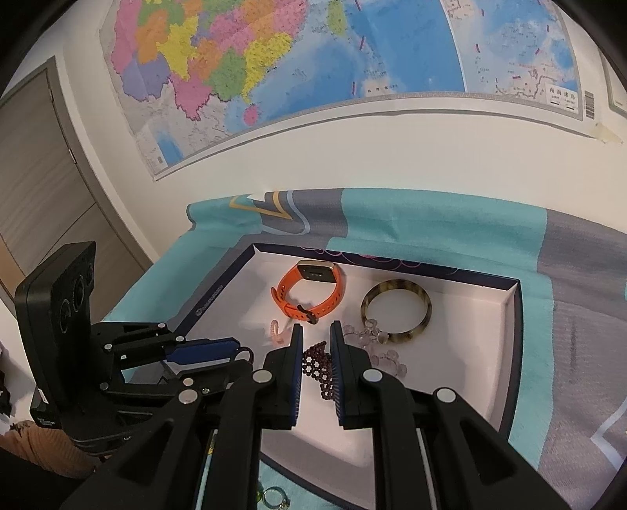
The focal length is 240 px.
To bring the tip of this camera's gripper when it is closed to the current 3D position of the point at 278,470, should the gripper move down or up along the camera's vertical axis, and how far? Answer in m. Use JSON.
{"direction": "down", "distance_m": 0.083}

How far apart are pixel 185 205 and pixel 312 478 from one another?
67.0 centimetres

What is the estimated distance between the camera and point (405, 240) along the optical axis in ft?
0.897

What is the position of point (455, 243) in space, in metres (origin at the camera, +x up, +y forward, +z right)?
(0.031, 0.237, 0.159)

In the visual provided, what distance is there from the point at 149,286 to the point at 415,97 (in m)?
0.503

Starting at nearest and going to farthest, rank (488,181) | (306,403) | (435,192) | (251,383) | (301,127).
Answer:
(251,383), (306,403), (488,181), (435,192), (301,127)

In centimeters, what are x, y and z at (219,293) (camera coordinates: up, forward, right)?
(-2.6, 26.7, -11.2)

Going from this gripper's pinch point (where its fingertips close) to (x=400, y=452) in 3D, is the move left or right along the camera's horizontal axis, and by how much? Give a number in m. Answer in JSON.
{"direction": "right", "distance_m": 0.020}

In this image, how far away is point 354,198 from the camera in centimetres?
28.5

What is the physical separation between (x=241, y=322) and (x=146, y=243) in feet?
4.291

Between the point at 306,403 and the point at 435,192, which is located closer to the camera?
the point at 306,403

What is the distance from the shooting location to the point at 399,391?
0.068 m

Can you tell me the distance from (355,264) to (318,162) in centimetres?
15.6

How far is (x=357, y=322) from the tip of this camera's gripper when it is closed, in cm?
8.1

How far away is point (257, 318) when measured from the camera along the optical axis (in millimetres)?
241

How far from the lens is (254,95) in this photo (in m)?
0.255

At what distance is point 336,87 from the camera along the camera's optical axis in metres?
0.205

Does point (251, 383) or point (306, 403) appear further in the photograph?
point (306, 403)

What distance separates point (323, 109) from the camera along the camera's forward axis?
23.3 cm

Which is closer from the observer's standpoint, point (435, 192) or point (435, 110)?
point (435, 110)

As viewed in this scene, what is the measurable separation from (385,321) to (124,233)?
4.754 feet

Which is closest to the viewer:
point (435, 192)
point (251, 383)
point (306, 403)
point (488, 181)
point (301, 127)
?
point (251, 383)

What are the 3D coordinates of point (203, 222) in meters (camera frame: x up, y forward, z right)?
(0.114, 0.508, -0.257)

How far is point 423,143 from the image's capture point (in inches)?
8.13

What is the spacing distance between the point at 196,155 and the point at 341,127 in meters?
0.325

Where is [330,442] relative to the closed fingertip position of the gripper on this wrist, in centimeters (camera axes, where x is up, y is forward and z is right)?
(-8.2, 0.6, 1.0)

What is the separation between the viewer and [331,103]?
223 mm
